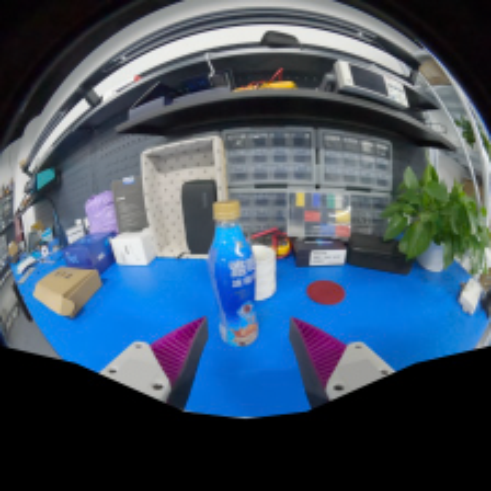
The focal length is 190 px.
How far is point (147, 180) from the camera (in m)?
0.510
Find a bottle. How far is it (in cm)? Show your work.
Pixel: (231, 257)
Endpoints: (211, 274), (255, 273)
Span in pixels = √((255 - 211)² + (274 - 273)²) = 44 px
True span ≈ 5.3 cm
Distance = focal length × true span / span in pixels = 190 × 5.3 / 44 = 22.9 cm
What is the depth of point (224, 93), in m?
0.337
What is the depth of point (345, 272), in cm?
44.8
